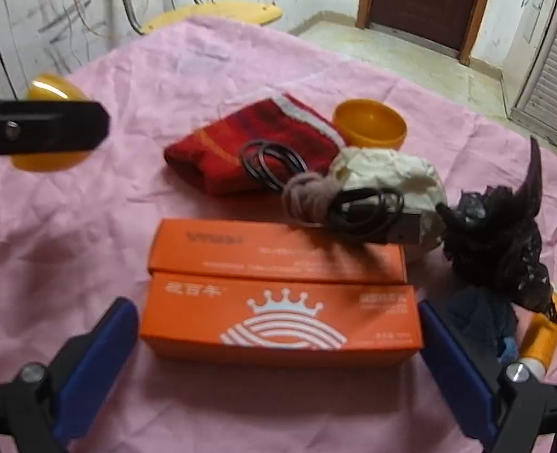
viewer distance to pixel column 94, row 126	4.0 in.
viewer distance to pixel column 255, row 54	9.5 in.
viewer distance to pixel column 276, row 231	4.7 in.
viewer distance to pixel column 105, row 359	3.1 in.
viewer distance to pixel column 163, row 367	4.2 in.
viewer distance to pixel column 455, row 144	7.2 in.
